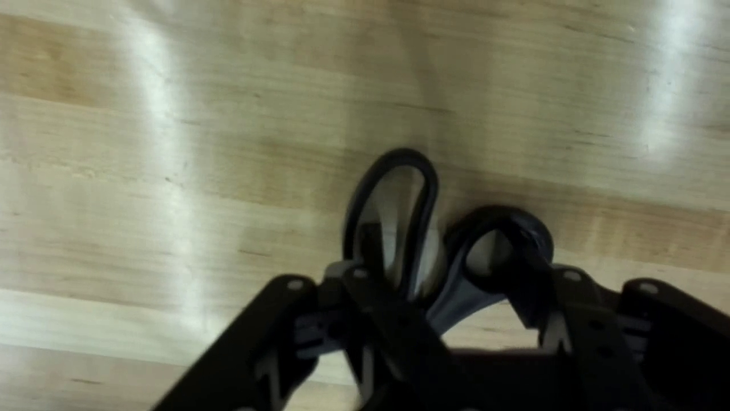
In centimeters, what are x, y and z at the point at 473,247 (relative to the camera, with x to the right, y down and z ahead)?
(4.2, 1.6, 16.3)

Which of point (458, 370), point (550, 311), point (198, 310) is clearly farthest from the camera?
point (198, 310)

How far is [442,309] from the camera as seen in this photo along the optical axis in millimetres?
169

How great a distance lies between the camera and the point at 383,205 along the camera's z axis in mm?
159

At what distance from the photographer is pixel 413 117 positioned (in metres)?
0.150

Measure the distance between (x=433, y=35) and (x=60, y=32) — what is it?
12.4cm

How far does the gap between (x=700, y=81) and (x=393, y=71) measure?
0.360 ft

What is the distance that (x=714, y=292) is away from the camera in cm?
17.6

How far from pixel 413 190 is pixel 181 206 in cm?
8.8

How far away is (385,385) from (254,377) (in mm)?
27

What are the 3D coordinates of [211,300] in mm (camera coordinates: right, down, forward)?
(-63, 39, 171)

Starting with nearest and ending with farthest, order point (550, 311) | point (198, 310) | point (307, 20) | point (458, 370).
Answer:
point (458, 370) → point (550, 311) → point (307, 20) → point (198, 310)

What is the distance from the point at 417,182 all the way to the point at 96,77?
0.118 meters

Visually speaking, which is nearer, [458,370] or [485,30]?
[458,370]

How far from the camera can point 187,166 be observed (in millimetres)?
153

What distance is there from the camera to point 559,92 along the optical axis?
149 mm

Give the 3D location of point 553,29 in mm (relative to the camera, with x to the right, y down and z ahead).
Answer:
(64, -60, 143)

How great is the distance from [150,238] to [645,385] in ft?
0.526

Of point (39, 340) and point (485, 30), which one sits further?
point (39, 340)

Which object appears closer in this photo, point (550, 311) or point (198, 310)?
point (550, 311)

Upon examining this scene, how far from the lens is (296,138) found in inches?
5.95

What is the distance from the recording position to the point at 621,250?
169 mm

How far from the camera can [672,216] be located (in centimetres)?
16.5
